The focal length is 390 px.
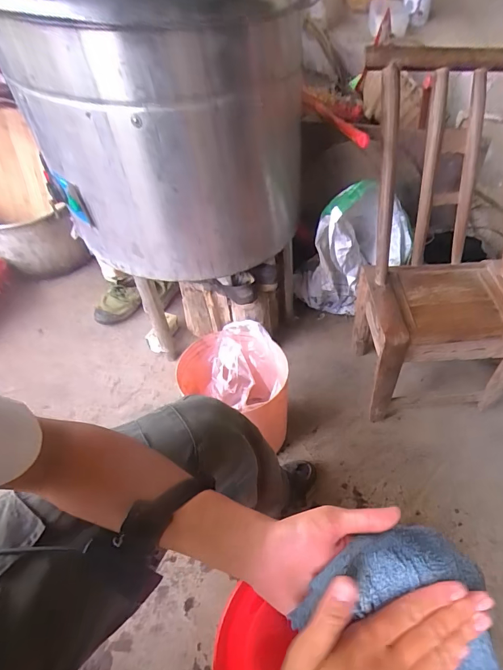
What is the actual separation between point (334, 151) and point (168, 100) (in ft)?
2.080

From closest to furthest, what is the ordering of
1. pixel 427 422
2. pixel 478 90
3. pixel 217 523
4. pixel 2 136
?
pixel 217 523 < pixel 478 90 < pixel 427 422 < pixel 2 136

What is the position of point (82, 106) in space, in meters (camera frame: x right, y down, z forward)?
(-0.254, -0.343, 0.781)

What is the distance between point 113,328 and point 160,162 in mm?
633

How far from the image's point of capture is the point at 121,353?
1.251m

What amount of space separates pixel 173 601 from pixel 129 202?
2.653 feet

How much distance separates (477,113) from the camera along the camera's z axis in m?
0.846

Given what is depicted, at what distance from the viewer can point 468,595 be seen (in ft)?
0.807

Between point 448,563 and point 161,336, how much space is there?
3.269 ft

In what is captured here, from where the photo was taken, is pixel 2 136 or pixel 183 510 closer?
pixel 183 510

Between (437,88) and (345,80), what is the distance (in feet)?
2.798

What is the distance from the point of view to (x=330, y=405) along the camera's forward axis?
104.7 cm

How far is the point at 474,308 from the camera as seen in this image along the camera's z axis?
878 millimetres

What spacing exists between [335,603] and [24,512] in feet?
1.063

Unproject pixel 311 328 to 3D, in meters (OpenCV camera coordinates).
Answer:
(0.208, 0.003, 1.255)

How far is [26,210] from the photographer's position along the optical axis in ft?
5.003

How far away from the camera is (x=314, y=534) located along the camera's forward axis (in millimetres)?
287

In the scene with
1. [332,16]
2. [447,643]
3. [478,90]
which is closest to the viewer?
[447,643]

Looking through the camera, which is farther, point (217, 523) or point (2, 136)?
point (2, 136)

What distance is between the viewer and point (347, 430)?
1006mm

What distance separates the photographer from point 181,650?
67.4 centimetres

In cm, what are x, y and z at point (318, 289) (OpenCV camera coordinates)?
(22.3, -11.5, 123.0)

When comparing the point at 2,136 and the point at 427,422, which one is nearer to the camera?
the point at 427,422
